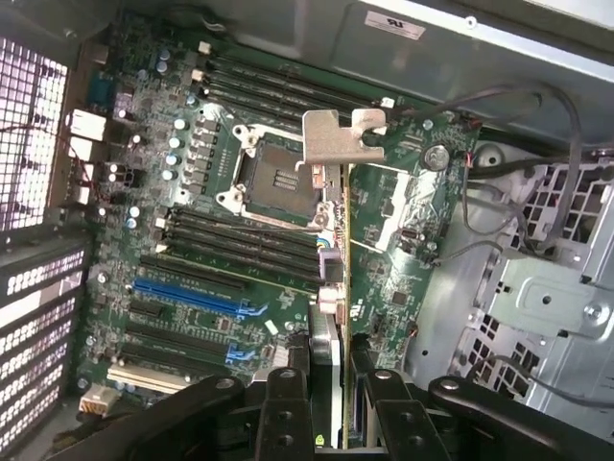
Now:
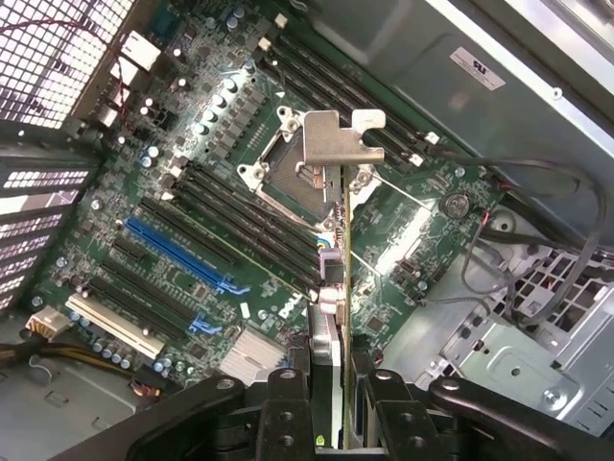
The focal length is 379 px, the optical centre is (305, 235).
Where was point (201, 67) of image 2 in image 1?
[150, 118]
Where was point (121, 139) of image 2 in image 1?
[101, 211]
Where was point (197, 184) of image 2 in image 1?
[185, 227]
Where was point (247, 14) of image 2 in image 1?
[173, 54]
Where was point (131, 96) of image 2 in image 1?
[97, 168]
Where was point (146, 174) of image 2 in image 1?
[136, 234]
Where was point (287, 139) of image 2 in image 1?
[252, 155]
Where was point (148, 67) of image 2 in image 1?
[100, 137]
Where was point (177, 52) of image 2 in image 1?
[122, 113]
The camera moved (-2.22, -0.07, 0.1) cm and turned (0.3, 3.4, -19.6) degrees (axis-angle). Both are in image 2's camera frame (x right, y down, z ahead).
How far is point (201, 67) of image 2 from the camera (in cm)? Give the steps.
Same point in image 1: (150, 118)
Lens distortion: small
Corrected for the turn = (150, 118) rotated by (-0.3, -3.4, 19.6) degrees = (173, 67)
Parallax in x = 173 - 201 = -28 px
Pixels from centre = 173 - 305 = -132 px
Depth = (focal length · move right - pixels from centre · move ahead) / parallax = (379 · (-2.22) - (-132) · 0.1) / (-28) = (-841.38 - (-13.2)) / (-28) = -828.18 / (-28) = 29.6 cm
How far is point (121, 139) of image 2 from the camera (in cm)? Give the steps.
Same point in image 1: (101, 211)
Lens distortion: small
Corrected for the turn = (101, 211) rotated by (-0.3, -3.4, 19.6) degrees = (92, 139)
Parallax in x = 92 - 121 = -29 px
Pixels from centre = 92 - 305 = -213 px
Depth = (focal length · move right - pixels from centre · move ahead) / parallax = (379 · (-2.22) - (-213) · 0.1) / (-29) = (-841.38 - (-21.3)) / (-29) = -820.08 / (-29) = 28.3 cm
